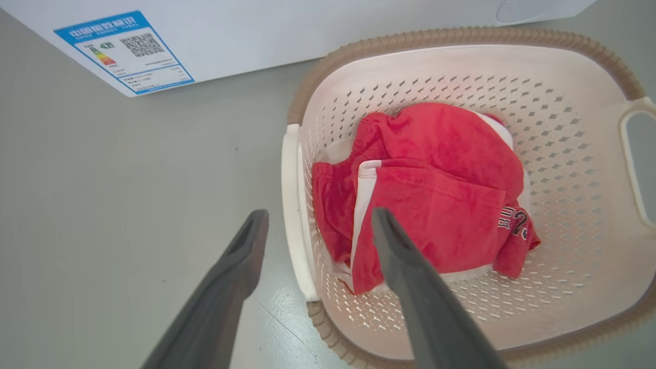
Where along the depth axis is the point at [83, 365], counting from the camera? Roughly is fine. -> Maybe 11 inches.
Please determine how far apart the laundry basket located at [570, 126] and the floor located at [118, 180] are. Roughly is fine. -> Straight line: 20 inches.
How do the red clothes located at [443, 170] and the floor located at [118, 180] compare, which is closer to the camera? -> Closer: the red clothes
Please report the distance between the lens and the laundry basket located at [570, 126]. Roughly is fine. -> The laundry basket located at [570, 126] sits about 10 inches away.
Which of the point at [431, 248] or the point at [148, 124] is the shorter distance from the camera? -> The point at [431, 248], by the look of it.
